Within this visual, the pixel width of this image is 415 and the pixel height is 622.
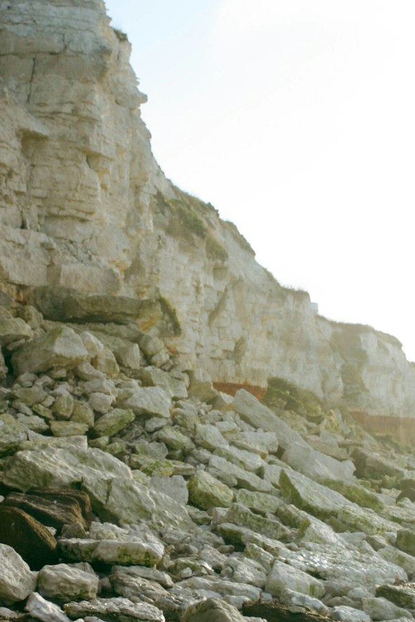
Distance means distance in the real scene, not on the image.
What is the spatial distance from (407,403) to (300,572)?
35789 millimetres

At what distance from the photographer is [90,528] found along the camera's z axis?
18.9 ft

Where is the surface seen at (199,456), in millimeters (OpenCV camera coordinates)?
(-111, 1890, 8645)

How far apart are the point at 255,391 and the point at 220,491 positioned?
56.2 feet

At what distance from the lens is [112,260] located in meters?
15.7

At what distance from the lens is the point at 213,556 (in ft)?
19.8

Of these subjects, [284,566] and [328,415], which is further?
[328,415]

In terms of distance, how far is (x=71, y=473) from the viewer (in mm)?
6573

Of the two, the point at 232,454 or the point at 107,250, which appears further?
the point at 107,250

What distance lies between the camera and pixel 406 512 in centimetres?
1005

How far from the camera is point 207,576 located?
553cm

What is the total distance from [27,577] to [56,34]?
44.8 feet

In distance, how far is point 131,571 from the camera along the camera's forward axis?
507 cm

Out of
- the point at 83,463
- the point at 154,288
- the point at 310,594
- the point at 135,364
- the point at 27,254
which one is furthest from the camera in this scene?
the point at 154,288

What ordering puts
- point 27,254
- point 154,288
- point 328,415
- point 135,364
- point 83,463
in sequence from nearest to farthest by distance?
point 83,463, point 135,364, point 27,254, point 154,288, point 328,415

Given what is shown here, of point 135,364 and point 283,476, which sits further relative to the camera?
point 135,364

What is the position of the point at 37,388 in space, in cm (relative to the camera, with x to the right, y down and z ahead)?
(-223, 102, 875)

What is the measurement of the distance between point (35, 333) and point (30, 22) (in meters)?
8.52

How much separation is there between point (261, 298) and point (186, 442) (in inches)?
755

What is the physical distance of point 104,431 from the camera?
847 cm

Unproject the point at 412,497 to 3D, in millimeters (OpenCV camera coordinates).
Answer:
(3754, 3416, 12205)

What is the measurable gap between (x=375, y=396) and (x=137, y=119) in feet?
80.8

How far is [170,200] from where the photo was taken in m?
23.2
